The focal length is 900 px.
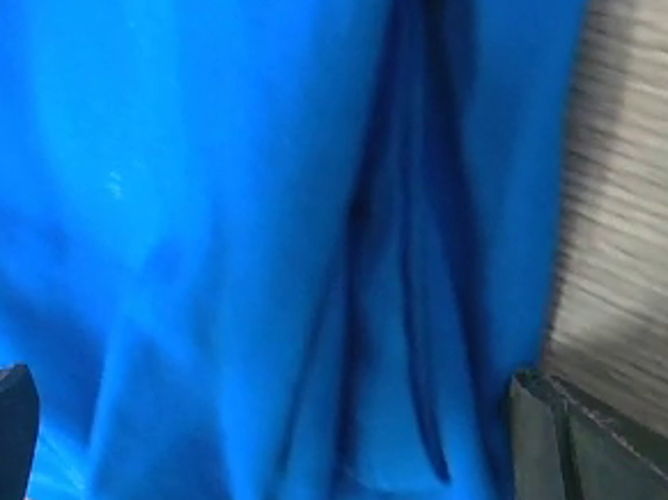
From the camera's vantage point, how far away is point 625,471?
0.342ft

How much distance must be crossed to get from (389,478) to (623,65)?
7.3 cm

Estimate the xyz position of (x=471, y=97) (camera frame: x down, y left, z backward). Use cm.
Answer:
(-2.3, -2.1, -13.8)

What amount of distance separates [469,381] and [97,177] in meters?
0.089

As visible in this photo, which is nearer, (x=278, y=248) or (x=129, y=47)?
(x=278, y=248)

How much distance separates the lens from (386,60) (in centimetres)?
13.7

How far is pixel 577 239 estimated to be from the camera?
0.469 ft

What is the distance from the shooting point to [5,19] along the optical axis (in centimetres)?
19.3

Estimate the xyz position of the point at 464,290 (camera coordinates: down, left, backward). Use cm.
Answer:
(0.7, -2.1, -14.5)

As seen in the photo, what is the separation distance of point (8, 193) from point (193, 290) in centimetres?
7.4

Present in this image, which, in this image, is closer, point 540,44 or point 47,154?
point 540,44

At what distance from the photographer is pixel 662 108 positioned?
0.130m

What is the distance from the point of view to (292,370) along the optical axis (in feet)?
0.453

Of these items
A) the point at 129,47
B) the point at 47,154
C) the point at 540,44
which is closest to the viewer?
the point at 540,44

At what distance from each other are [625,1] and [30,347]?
0.460 feet

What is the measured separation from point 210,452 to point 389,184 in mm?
55

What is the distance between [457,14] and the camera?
13.6 cm

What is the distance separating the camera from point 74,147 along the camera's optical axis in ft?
0.616

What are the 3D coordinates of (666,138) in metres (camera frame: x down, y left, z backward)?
(-0.016, -0.047, -0.131)

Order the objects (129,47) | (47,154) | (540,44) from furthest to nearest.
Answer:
(47,154) > (129,47) > (540,44)

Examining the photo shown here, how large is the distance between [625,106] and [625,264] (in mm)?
24

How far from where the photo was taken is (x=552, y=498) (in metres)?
0.133
